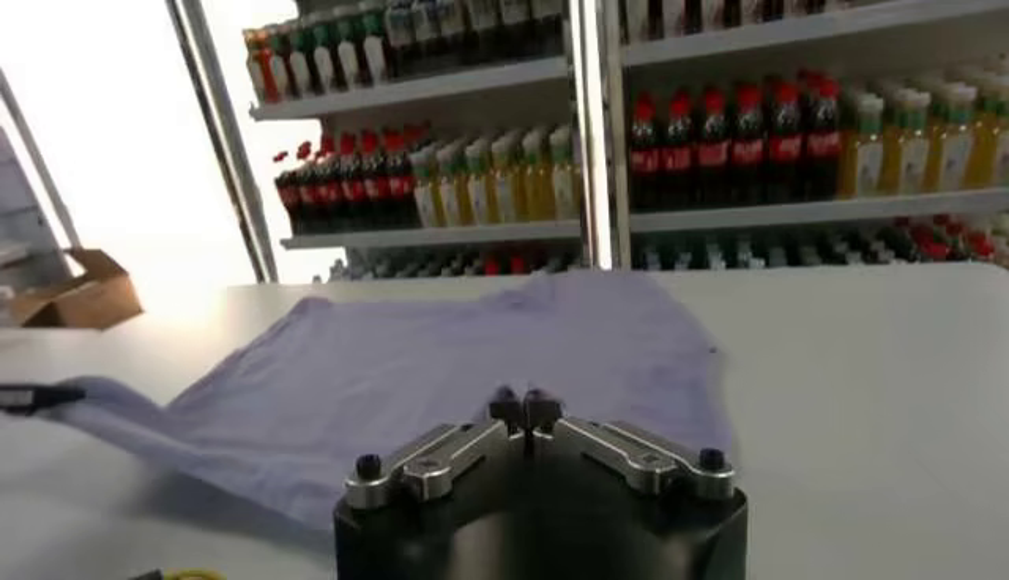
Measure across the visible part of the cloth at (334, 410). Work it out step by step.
Actual span ~ 52.9 cm
Edges: (130, 451), (705, 336)
Span in pixels = sqrt((705 - 130)**2 + (451 - 336)**2) = 586 px
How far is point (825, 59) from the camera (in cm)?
125.4
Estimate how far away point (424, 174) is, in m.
1.329
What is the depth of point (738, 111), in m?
1.090
